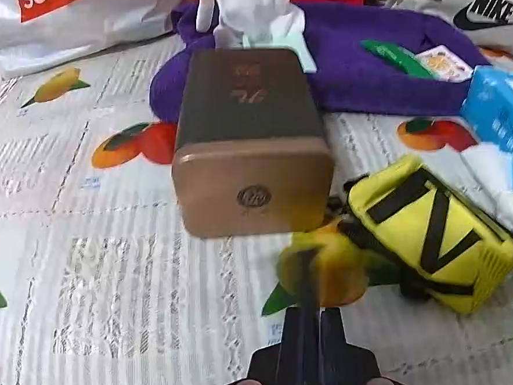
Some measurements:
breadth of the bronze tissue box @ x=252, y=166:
73 millimeters
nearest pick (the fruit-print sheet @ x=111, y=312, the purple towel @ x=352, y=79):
the fruit-print sheet
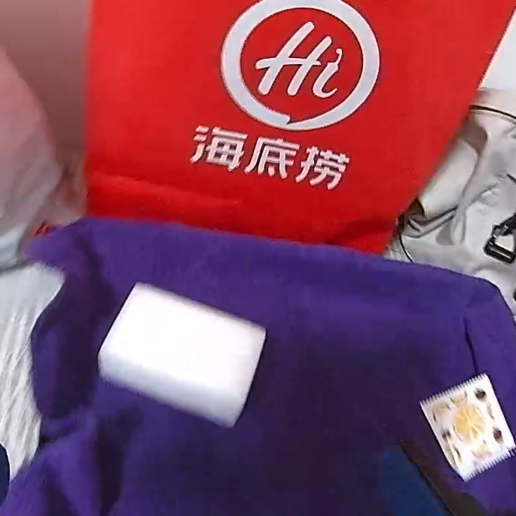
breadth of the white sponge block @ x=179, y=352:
79 millimeters
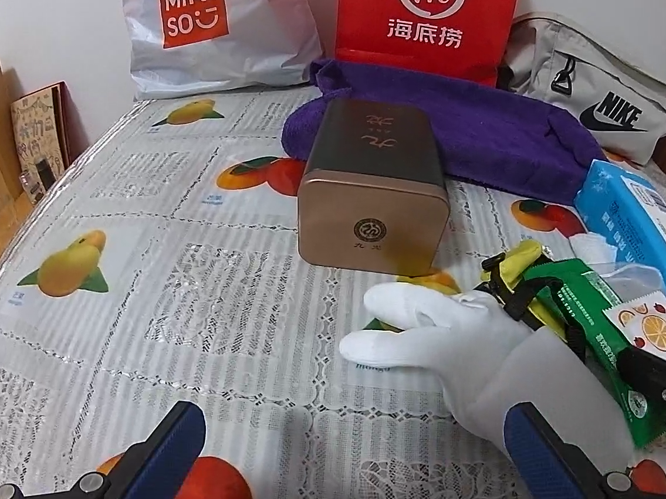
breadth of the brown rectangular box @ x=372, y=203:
74 millimeters
